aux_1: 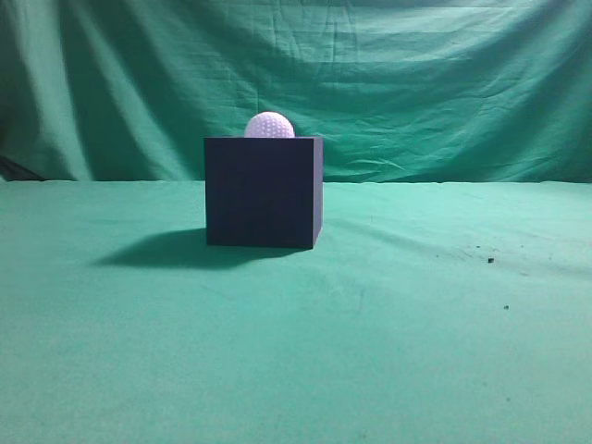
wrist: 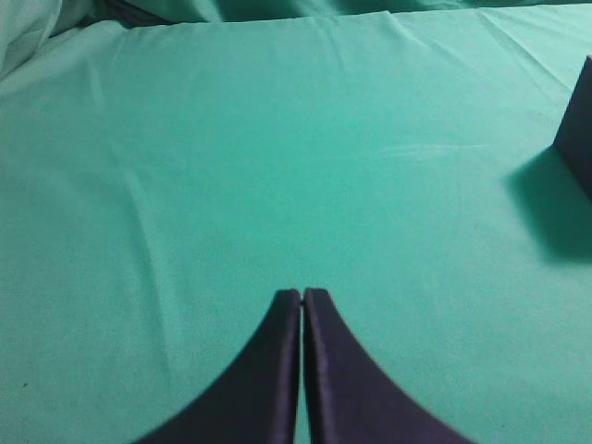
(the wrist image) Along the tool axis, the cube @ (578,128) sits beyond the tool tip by 25.1 centimetres.
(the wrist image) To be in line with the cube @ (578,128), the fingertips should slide 21.3 centimetres to the right.
